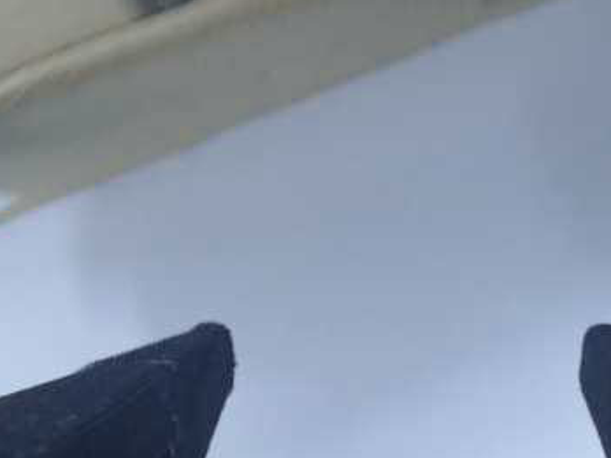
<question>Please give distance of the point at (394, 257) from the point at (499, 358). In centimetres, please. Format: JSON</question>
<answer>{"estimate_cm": 3.3}</answer>
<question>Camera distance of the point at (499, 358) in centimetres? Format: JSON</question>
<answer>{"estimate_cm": 25.3}</answer>
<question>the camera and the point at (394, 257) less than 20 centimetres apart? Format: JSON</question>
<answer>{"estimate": false}</answer>
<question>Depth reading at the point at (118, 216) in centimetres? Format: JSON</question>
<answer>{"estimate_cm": 25.3}</answer>
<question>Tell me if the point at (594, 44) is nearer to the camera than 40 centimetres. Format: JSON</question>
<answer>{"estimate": true}</answer>
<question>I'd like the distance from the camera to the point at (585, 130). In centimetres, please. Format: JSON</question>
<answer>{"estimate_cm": 25.3}</answer>
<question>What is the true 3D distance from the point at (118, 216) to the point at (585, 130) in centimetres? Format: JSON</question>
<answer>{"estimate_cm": 10.5}</answer>
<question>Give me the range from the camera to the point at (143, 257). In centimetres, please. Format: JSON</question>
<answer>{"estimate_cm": 25.3}</answer>
